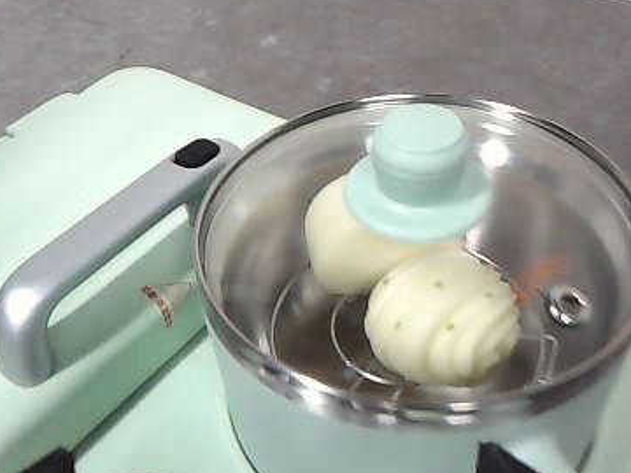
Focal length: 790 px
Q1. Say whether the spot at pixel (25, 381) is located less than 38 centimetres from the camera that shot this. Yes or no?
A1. Yes

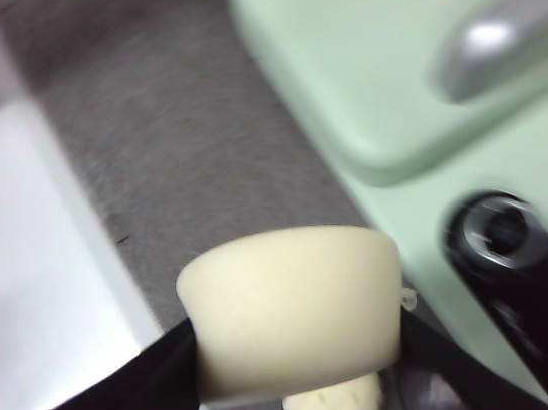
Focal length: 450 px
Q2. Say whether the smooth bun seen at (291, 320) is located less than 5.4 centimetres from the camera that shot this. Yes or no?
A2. No

